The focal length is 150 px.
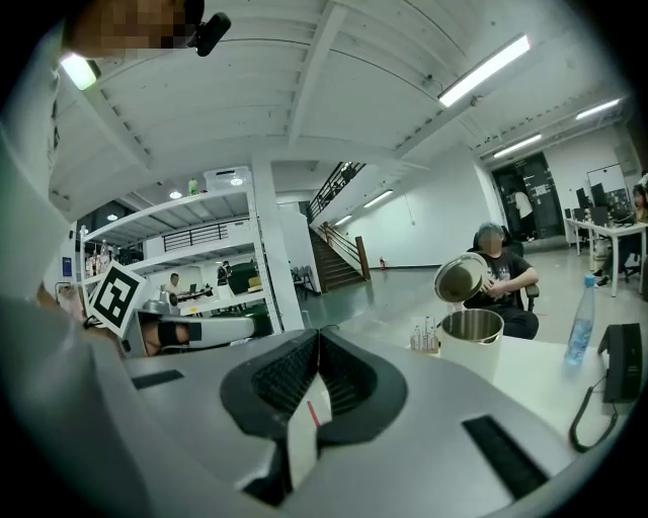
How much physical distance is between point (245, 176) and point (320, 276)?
2974mm

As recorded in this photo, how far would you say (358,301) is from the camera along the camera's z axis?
2762mm

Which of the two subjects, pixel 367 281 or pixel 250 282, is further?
pixel 367 281

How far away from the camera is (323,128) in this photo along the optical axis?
5.791 feet

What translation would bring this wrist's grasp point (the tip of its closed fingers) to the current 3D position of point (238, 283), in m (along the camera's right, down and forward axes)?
(-0.721, 0.180, 1.097)

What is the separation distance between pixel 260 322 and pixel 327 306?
1.80 m

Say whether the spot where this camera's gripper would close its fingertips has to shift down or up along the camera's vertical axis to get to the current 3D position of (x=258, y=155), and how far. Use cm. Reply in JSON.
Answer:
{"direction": "up", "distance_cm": 130.8}

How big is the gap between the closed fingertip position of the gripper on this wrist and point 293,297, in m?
1.57

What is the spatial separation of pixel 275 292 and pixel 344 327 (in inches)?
42.70

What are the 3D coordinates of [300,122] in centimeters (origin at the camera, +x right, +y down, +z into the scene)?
(-26.1, -150.6, 138.7)

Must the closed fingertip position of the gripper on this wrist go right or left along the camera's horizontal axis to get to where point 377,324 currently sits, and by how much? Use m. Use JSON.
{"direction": "right", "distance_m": 0.809}

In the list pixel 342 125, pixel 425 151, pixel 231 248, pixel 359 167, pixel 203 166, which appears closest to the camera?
pixel 231 248

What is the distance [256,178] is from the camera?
1579 mm

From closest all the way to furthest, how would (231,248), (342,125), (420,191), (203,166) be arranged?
(231,248) → (203,166) → (342,125) → (420,191)

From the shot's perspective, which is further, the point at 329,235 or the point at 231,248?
the point at 329,235

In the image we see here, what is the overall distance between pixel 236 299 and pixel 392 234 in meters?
4.71

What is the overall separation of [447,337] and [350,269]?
4.41m

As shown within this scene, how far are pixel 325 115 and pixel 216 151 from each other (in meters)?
1.44

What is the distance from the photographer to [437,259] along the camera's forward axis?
11.095 feet

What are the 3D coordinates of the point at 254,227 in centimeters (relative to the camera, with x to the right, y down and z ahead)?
(-53.1, -22.8, 111.2)

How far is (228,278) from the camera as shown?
3.887ft

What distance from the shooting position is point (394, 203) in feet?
14.02

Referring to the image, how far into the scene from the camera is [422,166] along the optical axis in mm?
2804

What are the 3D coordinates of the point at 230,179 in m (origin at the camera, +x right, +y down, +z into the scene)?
(-0.833, -0.692, 1.163)

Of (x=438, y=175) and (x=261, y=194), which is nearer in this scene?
(x=261, y=194)

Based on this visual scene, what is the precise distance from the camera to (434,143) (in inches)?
87.08

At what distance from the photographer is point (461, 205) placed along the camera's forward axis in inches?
100.78
